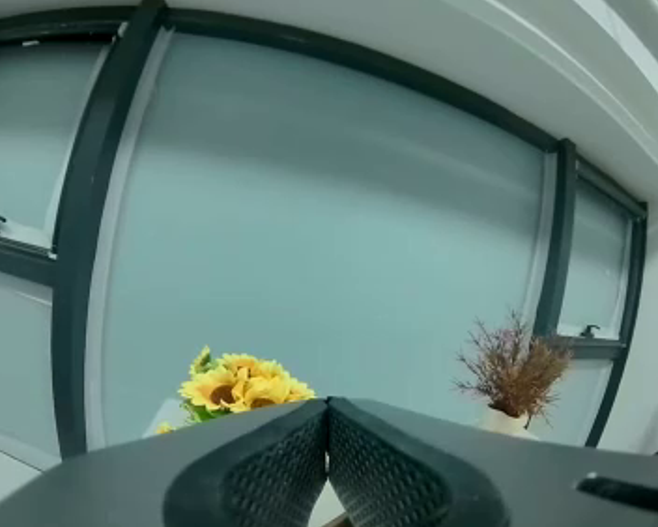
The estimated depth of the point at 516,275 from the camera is 1022 mm.
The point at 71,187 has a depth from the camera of 602 mm.
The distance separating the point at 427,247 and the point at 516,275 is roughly 450 mm.
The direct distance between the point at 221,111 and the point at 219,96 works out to 52 mm.
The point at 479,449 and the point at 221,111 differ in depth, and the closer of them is the point at 479,449.
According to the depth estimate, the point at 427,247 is 926 mm from the camera.
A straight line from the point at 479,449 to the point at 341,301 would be 809 mm long.
